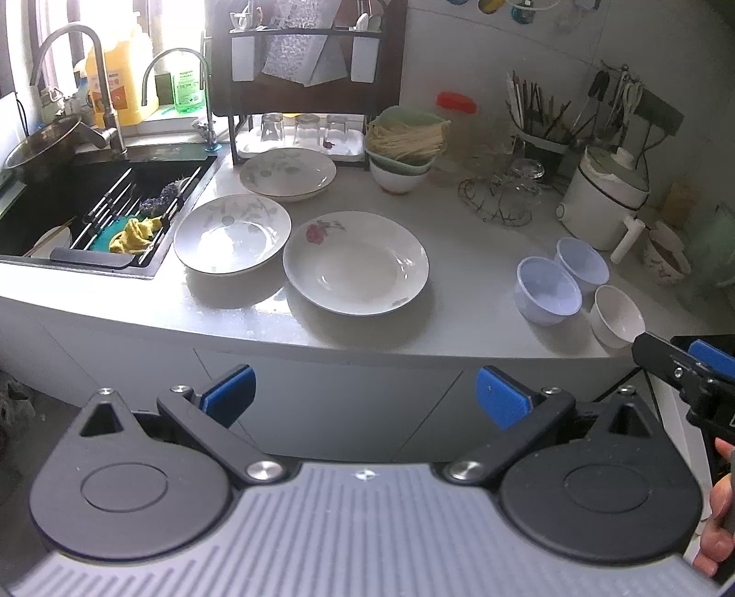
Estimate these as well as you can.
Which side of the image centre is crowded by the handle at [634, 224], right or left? right
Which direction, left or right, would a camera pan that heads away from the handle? left
